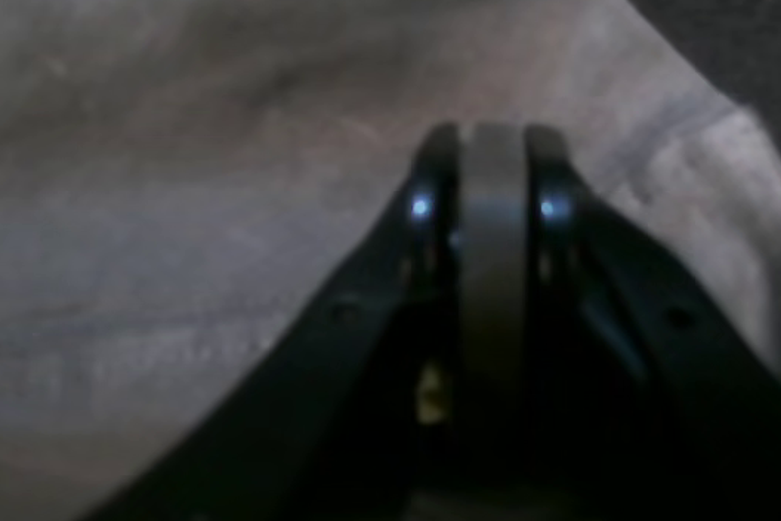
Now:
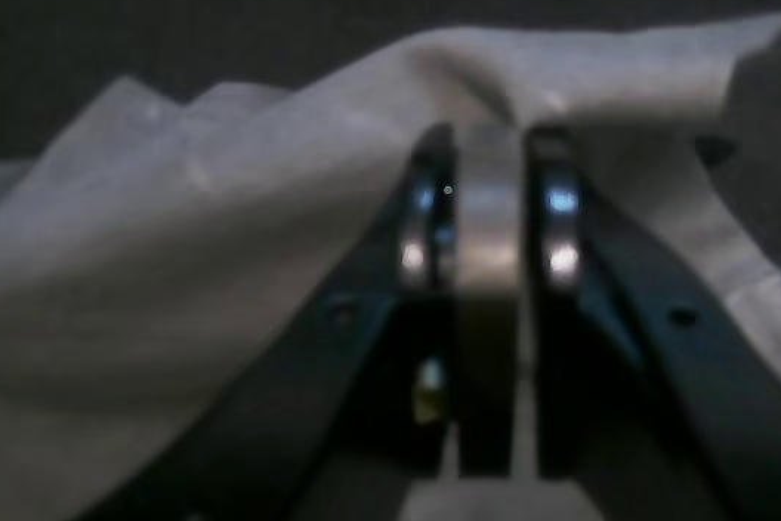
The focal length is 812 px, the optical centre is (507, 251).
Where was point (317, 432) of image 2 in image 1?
on the gripper
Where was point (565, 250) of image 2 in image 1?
moved
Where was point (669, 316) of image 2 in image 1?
on the gripper
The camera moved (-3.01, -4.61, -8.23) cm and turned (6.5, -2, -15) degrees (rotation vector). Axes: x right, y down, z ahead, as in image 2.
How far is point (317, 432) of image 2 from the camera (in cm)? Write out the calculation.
Same point in image 1: it moves with the camera, so can't triangulate
Estimated depth: about 6.7 cm
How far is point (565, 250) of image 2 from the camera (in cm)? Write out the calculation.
Same point in image 1: it moved, so can't triangulate
Estimated depth: about 9.2 cm
